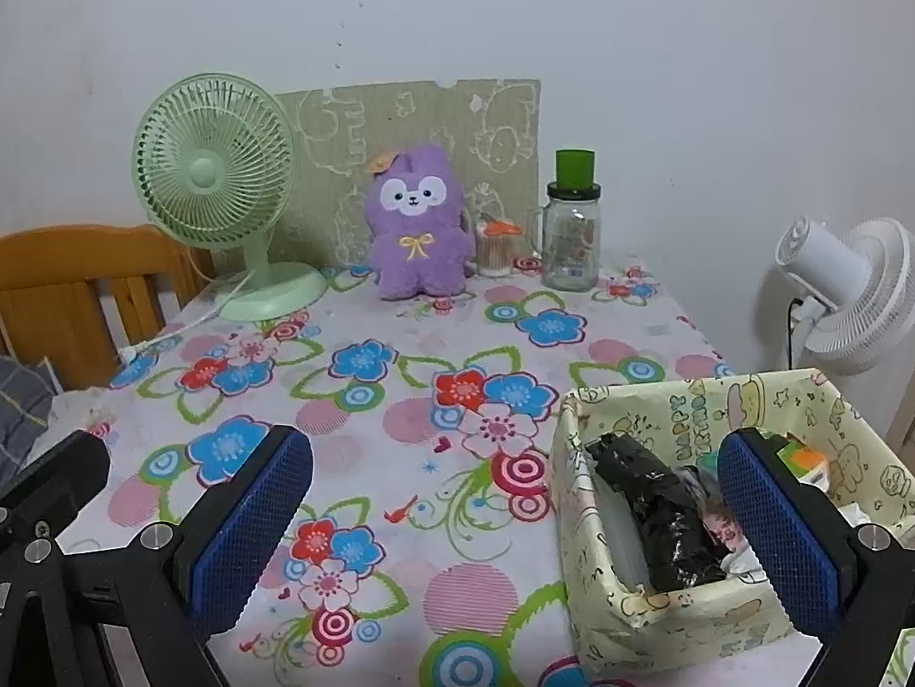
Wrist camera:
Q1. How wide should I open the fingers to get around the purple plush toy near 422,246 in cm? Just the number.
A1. 12.6

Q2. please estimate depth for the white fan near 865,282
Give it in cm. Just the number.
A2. 65.3

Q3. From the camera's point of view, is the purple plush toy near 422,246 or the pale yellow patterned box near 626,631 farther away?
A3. purple plush toy

